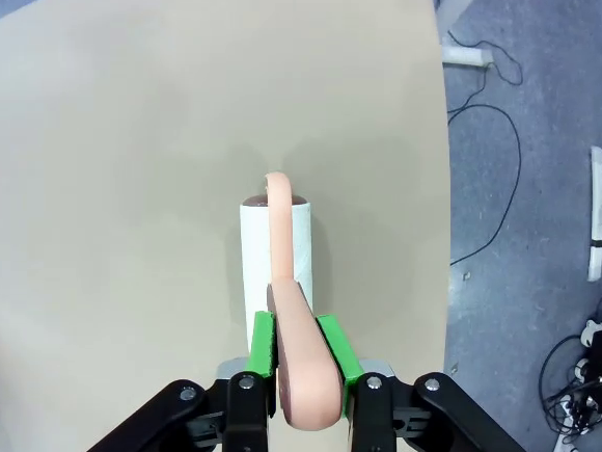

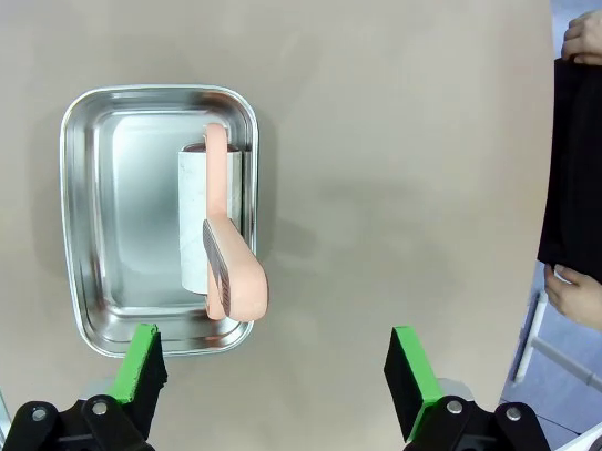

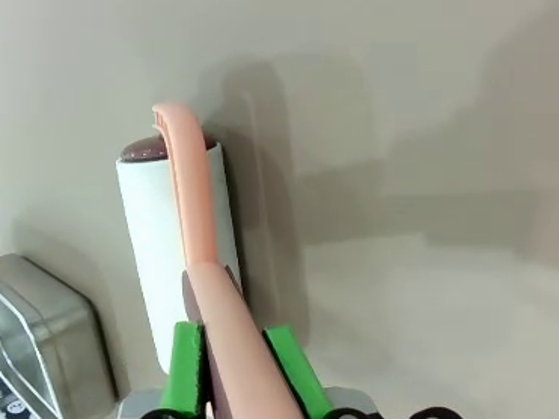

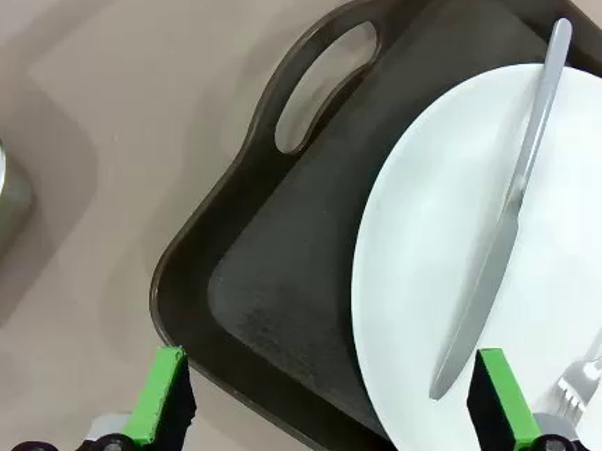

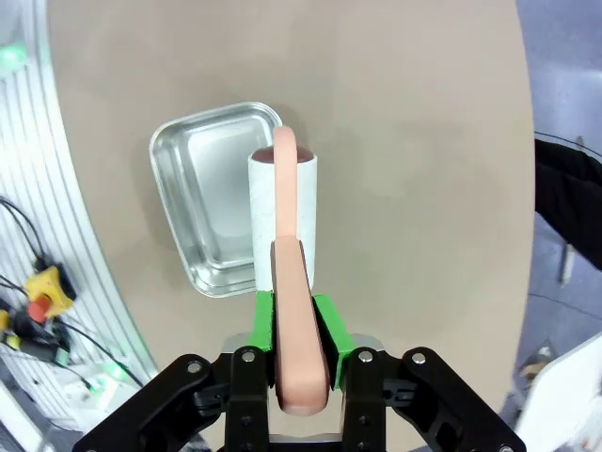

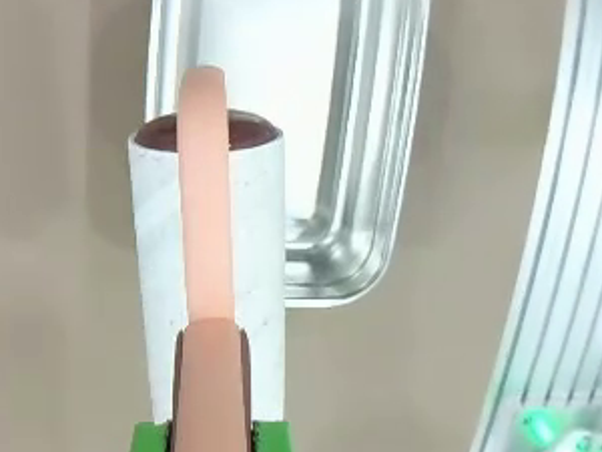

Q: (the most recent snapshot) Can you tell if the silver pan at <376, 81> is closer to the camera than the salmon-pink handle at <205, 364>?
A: No
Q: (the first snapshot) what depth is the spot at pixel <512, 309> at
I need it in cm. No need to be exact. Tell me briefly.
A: That's 117 centimeters.
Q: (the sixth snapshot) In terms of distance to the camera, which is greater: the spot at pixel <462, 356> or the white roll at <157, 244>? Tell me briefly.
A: The spot at pixel <462, 356> is farther.
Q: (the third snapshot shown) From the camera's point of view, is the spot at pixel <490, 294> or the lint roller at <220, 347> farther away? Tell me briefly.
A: The spot at pixel <490, 294>.
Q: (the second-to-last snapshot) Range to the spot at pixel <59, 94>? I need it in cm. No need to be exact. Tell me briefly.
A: The camera is 30 centimeters from the spot at pixel <59, 94>.
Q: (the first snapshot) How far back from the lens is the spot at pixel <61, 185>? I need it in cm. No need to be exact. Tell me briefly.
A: Roughly 28 centimeters from the viewpoint.
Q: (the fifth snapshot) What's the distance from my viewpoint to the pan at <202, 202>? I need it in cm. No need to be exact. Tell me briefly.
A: Roughly 37 centimeters from the viewpoint.
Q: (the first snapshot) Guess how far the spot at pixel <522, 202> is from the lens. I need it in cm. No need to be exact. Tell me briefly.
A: Around 114 centimeters.
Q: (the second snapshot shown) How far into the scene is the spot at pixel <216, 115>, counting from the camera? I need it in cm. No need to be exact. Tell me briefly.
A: Looks like 29 centimeters.
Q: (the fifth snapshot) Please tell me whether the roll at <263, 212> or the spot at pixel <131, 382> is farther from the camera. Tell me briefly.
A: I think the spot at pixel <131, 382>.
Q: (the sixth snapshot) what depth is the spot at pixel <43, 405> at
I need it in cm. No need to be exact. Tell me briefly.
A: The spot at pixel <43, 405> sits about 41 centimeters away.
